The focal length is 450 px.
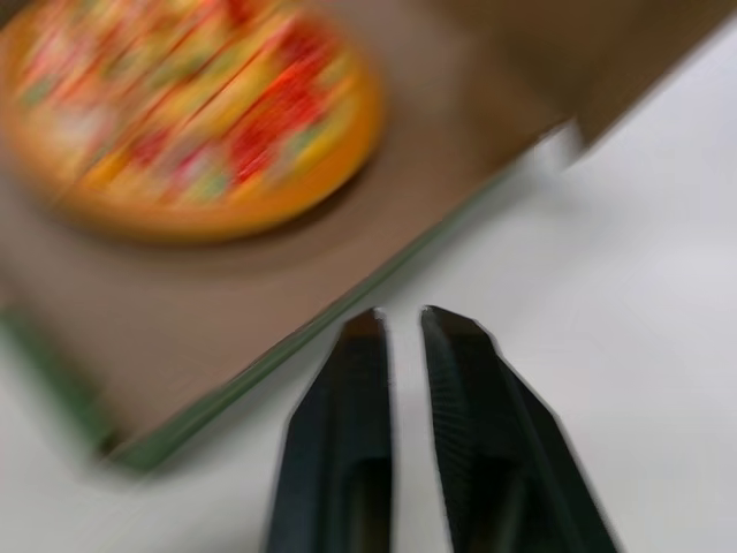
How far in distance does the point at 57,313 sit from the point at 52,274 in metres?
0.017

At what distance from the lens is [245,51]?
21.2cm

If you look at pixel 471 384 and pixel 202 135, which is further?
pixel 202 135

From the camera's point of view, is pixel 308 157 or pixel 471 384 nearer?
pixel 471 384

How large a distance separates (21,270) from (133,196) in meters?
0.047

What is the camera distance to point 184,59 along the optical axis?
205mm

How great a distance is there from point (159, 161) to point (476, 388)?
165 millimetres

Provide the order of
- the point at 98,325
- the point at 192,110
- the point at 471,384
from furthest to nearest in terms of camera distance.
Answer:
1. the point at 192,110
2. the point at 98,325
3. the point at 471,384

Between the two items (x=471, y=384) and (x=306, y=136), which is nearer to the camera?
(x=471, y=384)

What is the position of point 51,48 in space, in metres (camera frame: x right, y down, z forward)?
(-0.140, -0.101, 0.195)

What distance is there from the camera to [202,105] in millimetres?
198

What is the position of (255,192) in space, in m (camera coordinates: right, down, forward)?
(-0.047, -0.035, 0.184)

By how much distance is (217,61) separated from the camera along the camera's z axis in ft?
0.680

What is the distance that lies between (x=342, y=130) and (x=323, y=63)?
1.55 inches

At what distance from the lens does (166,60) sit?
0.667 ft

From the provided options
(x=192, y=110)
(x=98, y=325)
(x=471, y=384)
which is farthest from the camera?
(x=192, y=110)

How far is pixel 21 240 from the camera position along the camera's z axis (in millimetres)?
169

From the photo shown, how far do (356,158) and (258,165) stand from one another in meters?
0.044

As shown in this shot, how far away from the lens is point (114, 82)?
195 millimetres

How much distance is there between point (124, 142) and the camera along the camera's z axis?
18.3 centimetres

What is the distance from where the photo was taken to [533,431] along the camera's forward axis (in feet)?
0.211

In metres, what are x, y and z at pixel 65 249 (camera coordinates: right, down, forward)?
(-0.117, -0.011, 0.171)
